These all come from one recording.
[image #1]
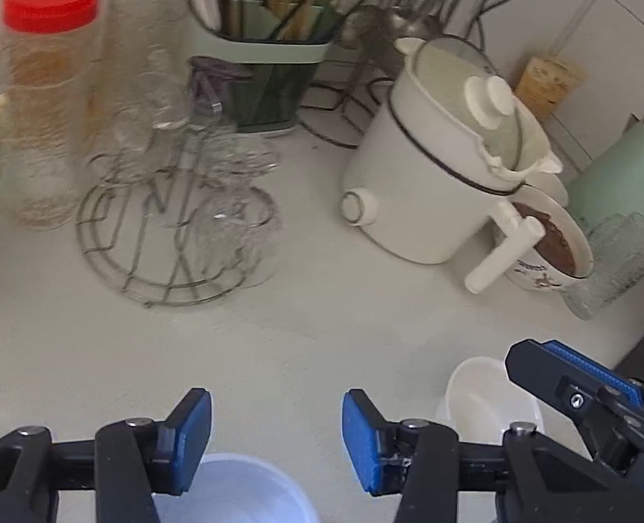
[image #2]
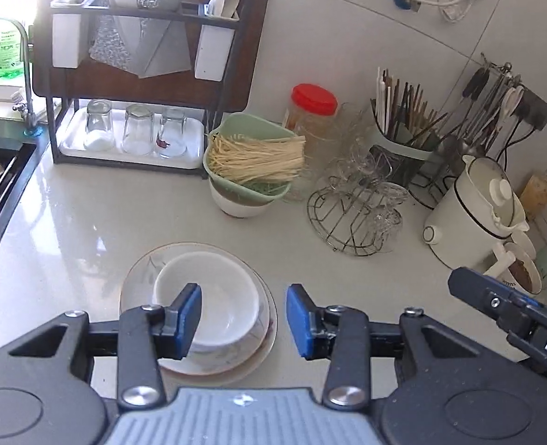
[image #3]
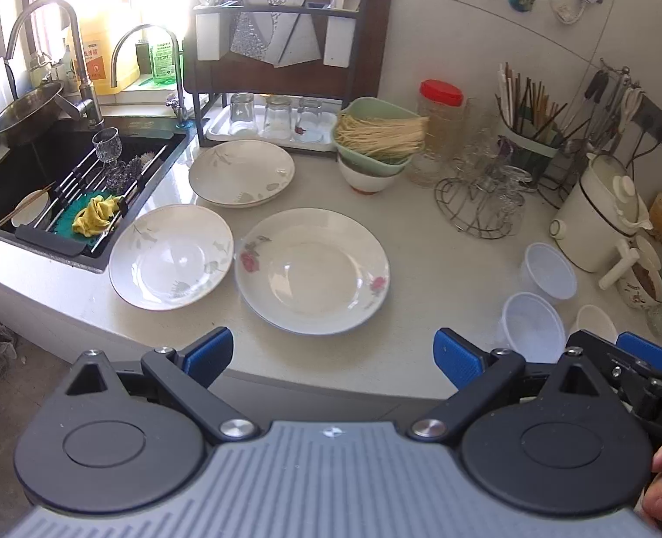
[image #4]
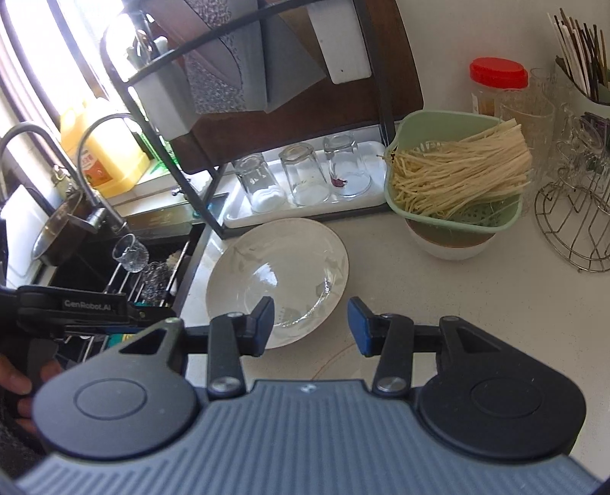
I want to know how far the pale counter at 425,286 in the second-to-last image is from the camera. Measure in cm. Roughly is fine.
Approximately 47 cm
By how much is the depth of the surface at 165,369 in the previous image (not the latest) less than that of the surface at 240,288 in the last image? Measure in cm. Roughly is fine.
29 cm
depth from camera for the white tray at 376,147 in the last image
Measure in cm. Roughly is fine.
Approximately 45 cm
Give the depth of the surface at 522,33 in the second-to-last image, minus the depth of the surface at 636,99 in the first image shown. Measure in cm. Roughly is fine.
-35 cm
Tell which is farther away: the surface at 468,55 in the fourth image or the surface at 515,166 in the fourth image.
The surface at 468,55 in the fourth image
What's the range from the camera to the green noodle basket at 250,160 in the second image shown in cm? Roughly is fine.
Approximately 52 cm
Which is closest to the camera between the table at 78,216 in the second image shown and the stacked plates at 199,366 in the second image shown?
The stacked plates
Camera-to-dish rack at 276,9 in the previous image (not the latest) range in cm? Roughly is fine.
Approximately 39 cm
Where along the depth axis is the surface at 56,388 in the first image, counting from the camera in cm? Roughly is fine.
Approximately 31 cm
